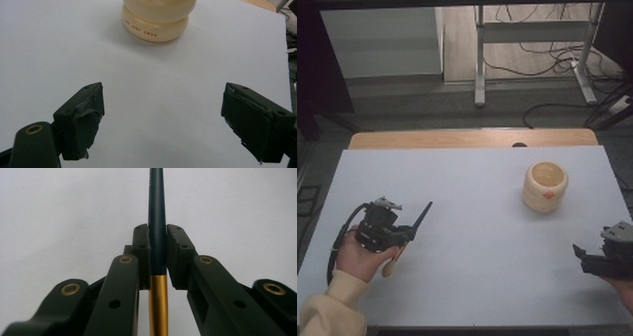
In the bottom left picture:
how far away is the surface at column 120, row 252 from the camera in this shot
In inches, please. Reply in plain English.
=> The surface at column 120, row 252 sits 7 in from the camera.
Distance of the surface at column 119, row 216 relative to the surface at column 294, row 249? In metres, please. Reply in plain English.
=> In the real scene, the surface at column 294, row 249 and the surface at column 119, row 216 are separated by 0.27 m, point to point.
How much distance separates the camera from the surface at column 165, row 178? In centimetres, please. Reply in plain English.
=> The distance from the camera to the surface at column 165, row 178 is 22 cm.
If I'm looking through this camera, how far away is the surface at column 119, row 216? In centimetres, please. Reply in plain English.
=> The surface at column 119, row 216 sits 20 cm from the camera.
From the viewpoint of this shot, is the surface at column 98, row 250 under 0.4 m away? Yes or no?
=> Yes.
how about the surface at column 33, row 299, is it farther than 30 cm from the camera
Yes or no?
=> No.
